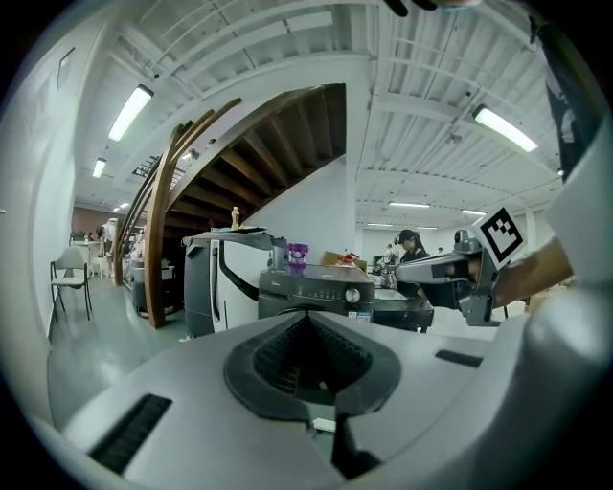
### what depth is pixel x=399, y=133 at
Roughly 58.8 inches.

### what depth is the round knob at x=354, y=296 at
Roughly 24.3 inches.

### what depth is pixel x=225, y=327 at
Roughly 35.0 inches.

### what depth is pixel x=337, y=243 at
Roughly 83.3 inches.

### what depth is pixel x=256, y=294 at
Roughly 37.6 inches.

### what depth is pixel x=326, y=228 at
Roughly 83.8 inches.

